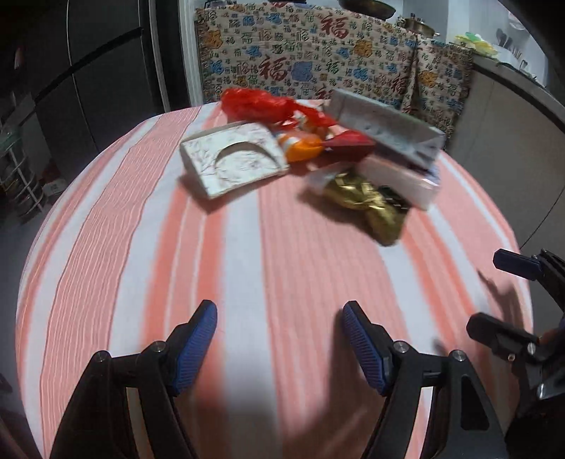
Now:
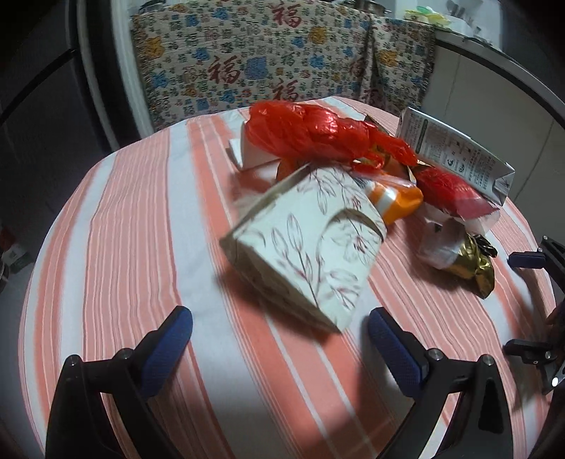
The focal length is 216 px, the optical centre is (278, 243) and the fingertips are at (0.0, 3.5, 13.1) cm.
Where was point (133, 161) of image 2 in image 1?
[169, 121]
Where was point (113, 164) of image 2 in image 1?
[156, 121]
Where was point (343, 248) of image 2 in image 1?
[239, 163]
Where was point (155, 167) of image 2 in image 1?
[180, 126]
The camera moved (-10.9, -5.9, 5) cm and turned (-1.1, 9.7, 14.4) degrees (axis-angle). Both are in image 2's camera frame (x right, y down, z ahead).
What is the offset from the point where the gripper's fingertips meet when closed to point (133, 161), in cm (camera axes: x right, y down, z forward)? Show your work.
Same point in image 1: (169, 121)
Lens distortion: too large to triangulate
Depth: about 20.5 cm
Right of the camera: about -17.5 cm
Down from the camera: about -10.0 cm
From the fingertips = (right, down, depth) - fingertips = (-17.5, -10.0, 20.5) - (0.0, 3.5, 13.1) = (-17.5, -13.5, 7.4) cm
If I closed now, would that point be between the fingertips? no
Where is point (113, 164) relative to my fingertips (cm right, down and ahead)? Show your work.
Same point in image 1: (156, 121)
Lens distortion: too large to triangulate
Depth: about 20.6 cm
Right of the camera: about -21.5 cm
Down from the camera: about -10.4 cm
From the fingertips = (right, down, depth) - fingertips = (-21.5, -10.4, 20.6) - (0.0, 3.5, 13.1) = (-21.5, -13.9, 7.5) cm
If I closed now, would that point be between the fingertips? no
